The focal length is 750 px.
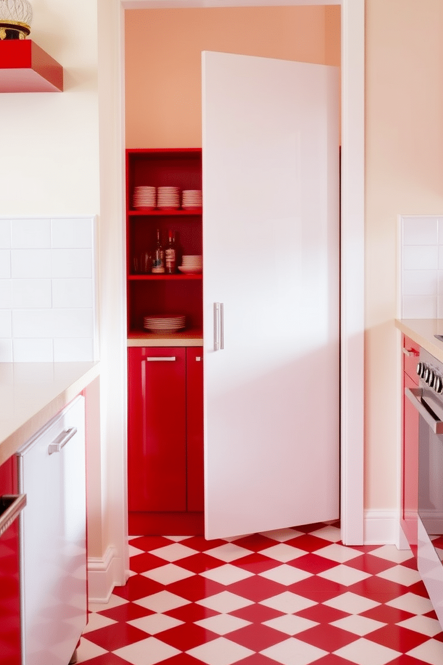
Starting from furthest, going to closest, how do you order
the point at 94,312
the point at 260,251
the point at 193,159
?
the point at 193,159 > the point at 260,251 > the point at 94,312

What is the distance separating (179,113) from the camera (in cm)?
413

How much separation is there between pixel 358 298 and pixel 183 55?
1.87m

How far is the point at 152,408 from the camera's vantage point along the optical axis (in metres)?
3.47

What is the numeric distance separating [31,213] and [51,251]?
0.16 m

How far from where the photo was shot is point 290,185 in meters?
3.21

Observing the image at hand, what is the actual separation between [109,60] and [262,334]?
1.27 m

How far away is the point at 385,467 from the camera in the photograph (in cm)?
322

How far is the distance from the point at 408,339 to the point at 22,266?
1491 millimetres

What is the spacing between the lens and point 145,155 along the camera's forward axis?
3984 mm

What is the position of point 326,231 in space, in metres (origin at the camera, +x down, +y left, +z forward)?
(-0.44, -0.46, 3.27)

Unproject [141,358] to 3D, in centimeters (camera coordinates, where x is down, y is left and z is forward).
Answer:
(12, 37, 347)

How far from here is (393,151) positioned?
10.2 ft

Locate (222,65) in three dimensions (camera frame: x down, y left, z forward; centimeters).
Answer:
(-111, 0, 310)

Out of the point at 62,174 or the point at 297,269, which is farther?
the point at 297,269

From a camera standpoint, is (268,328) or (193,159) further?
(193,159)

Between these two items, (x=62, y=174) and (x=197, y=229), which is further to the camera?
(x=197, y=229)

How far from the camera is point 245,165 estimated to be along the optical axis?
316cm

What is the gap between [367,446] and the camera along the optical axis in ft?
10.6

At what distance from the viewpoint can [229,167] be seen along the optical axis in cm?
315

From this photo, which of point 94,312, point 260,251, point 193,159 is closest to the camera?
point 94,312

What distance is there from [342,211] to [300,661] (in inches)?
70.0

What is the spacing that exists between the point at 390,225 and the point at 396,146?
12.8 inches
